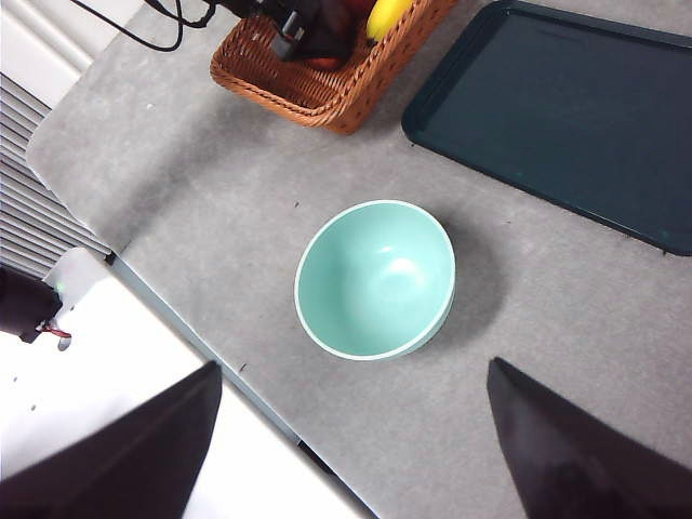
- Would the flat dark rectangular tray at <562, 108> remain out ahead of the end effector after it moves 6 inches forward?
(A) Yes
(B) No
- A
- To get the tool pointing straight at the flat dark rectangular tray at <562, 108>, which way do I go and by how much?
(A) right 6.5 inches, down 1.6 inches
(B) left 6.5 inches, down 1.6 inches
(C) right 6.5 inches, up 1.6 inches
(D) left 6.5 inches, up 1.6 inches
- C
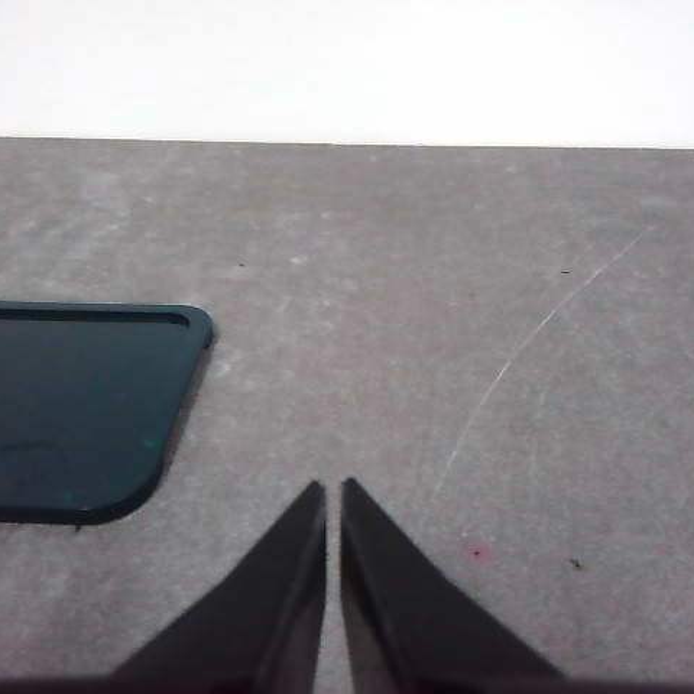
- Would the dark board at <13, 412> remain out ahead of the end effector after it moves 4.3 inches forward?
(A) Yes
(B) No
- A
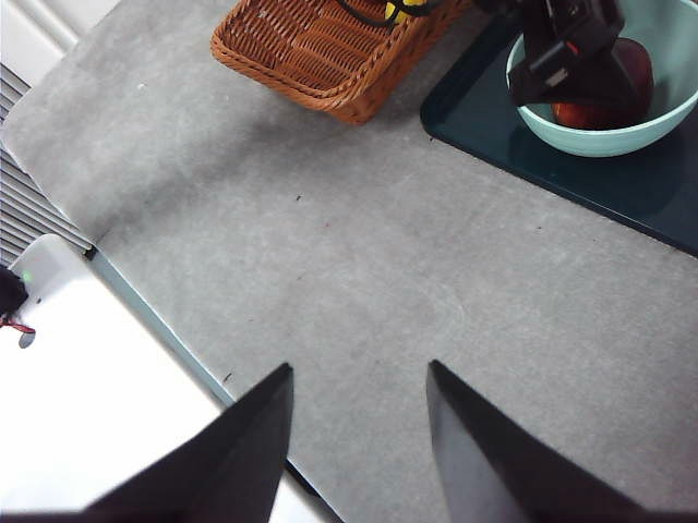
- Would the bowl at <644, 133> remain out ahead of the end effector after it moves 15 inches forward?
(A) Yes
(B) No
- B
